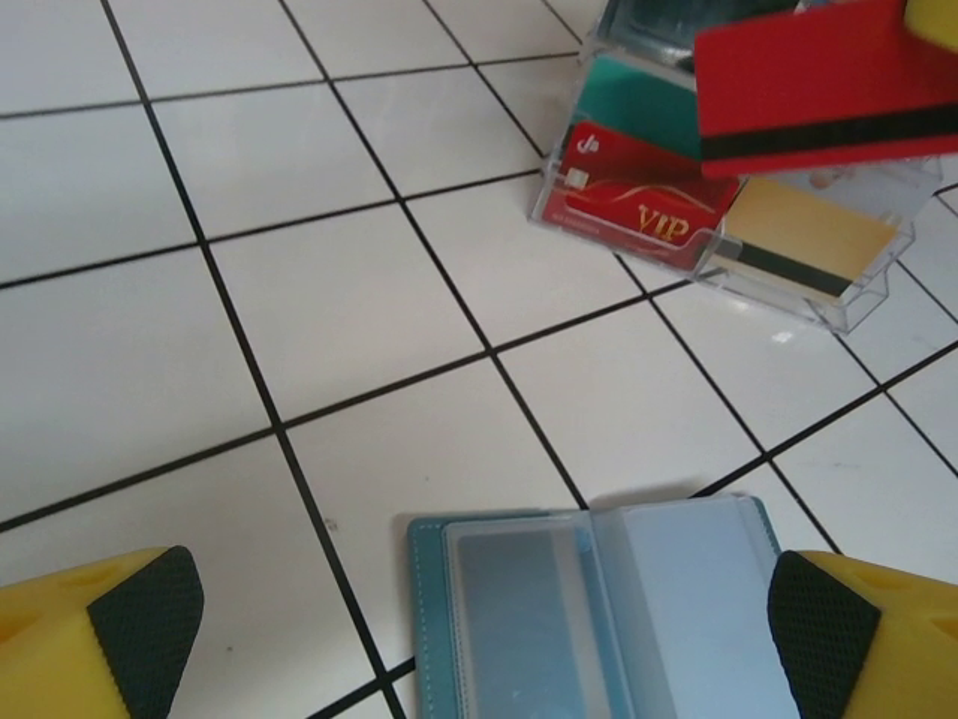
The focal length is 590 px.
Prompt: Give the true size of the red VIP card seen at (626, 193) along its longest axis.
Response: About 3.5 in

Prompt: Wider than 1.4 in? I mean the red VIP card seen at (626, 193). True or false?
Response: True

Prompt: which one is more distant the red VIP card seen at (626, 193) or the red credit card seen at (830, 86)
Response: The red VIP card

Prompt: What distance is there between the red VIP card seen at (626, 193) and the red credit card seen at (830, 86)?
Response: About 4.8 in

